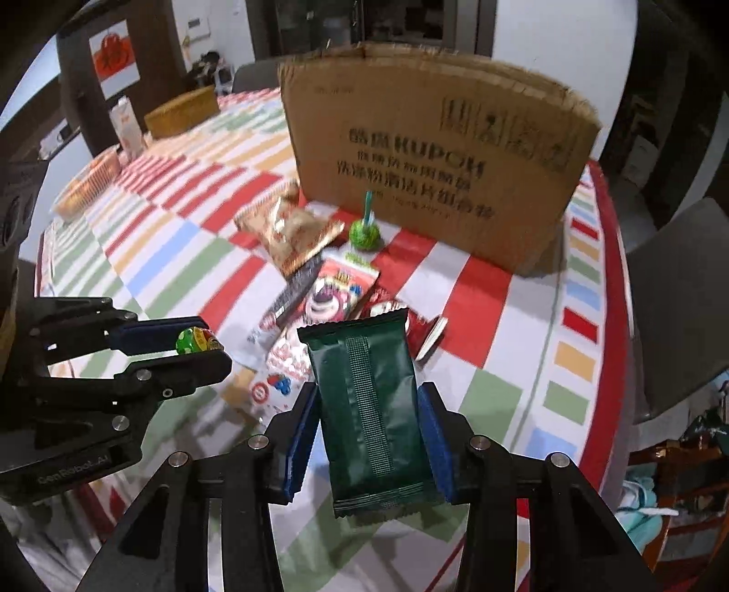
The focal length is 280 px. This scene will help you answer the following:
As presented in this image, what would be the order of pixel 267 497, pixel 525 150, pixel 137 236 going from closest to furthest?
pixel 267 497
pixel 525 150
pixel 137 236

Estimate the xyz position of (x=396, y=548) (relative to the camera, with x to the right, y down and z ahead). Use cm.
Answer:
(1.6, 13.7, 12.1)

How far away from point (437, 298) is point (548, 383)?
10.7 cm

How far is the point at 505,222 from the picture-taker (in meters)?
0.179

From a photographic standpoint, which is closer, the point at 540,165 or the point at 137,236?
the point at 540,165

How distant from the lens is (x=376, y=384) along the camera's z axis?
118 millimetres

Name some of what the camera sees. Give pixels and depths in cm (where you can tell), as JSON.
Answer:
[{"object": "dark green snack packet", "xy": [369, 405], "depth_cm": 11.4}, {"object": "small brown box", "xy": [182, 112], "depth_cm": 47.3}, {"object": "carton", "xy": [128, 125]}, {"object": "basket", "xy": [87, 182]}]

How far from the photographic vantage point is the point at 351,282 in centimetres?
19.1

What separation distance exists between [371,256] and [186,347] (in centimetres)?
16.1

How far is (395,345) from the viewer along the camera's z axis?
0.412 ft

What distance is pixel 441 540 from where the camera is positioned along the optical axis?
0.399ft

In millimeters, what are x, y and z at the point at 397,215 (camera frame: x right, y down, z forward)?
(25, -86, 235)

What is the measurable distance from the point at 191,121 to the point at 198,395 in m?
0.762

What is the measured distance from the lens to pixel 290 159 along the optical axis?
337 mm

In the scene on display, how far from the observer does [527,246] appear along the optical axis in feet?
0.608

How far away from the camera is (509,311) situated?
0.200 metres

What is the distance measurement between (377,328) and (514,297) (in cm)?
14.0

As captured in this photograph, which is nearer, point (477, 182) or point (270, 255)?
point (477, 182)
